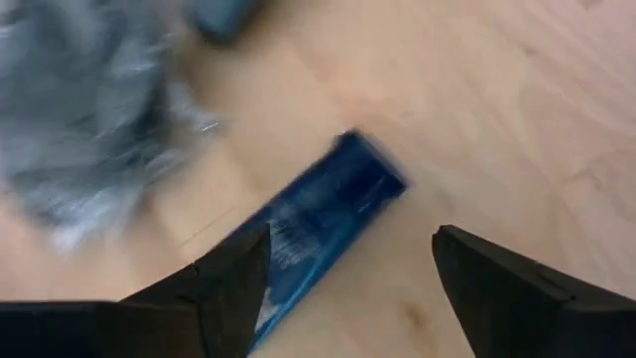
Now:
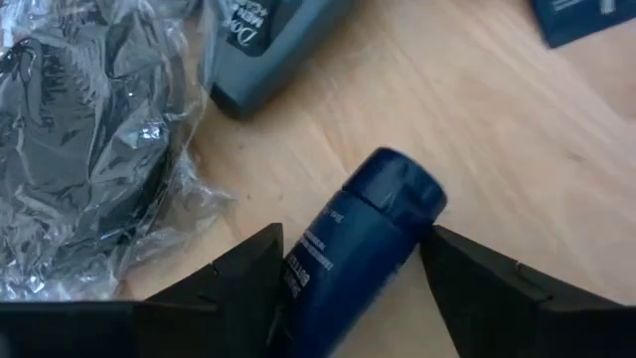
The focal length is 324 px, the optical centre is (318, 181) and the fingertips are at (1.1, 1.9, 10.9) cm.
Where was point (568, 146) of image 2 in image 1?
[523, 40]
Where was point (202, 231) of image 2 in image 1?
[201, 149]
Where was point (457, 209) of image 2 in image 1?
[421, 119]
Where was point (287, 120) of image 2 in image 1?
[267, 47]
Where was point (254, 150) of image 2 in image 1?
[240, 77]
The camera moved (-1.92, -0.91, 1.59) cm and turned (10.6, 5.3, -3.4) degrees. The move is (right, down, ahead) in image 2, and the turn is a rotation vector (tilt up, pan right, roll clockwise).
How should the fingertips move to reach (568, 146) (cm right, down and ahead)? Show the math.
Same point in image 1: (523, 40)
Lens distortion: small
Without the rotation = (523, 40) rotated by (-10.6, -5.3, 3.4) degrees = (479, 122)
Shift in x = 479 - 568 = -89 px
Pixels from centre = 479 - 318 = 161 px
Depth = (focal length * move right - pixels from centre * move ahead) / shift = (324 * (-1.92) - 161 * 1.59) / (-89) = (-622.08 - 255.99) / (-89) = -878.07 / (-89) = 9.9 cm
Right of the camera = (x - centre x) * depth / focal length = (568 - 318) * 9.9 / 324 = 7.6 cm
Down from the camera = (y - centre y) * depth / focal length = (146 - 181) * 9.9 / 324 = -1.1 cm
From the fingertips = (right, down, depth) - fingertips = (7.6, -1.1, 9.9) - (1.1, 1.9, 10.9) = (6.5, -3.0, -1.0) cm
Between the fingers? no
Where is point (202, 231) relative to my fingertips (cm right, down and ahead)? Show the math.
Same point in image 1: (201, 149)
Lens distortion: small
Without the rotation = (201, 149) rotated by (-10.6, -5.3, 3.4) degrees = (167, 201)
Shift in x = 167 - 202 = -35 px
Pixels from centre = 167 - 318 = -151 px
Depth = (focal length * move right - pixels from centre * move ahead) / shift = (324 * (-1.92) - (-151) * 1.59) / (-35) = (-622.08 - (-240.09)) / (-35) = -381.99 / (-35) = 10.9 cm
Right of the camera = (x - centre x) * depth / focal length = (202 - 318) * 10.9 / 324 = -3.9 cm
Down from the camera = (y - centre y) * depth / focal length = (231 - 181) * 10.9 / 324 = 1.7 cm
From the fingertips = (right, down, depth) - fingertips = (-3.9, 1.7, 10.9) - (1.1, 1.9, 10.9) = (-5.0, -0.2, 0.0) cm
Between the fingers? maybe
